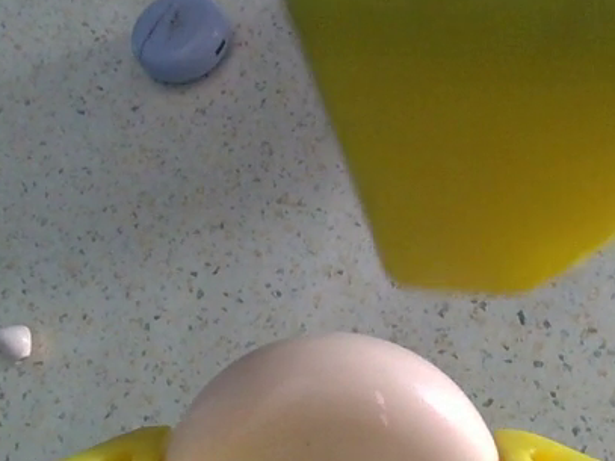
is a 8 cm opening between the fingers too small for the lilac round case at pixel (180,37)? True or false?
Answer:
False.
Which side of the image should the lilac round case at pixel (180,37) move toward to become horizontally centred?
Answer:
Right.
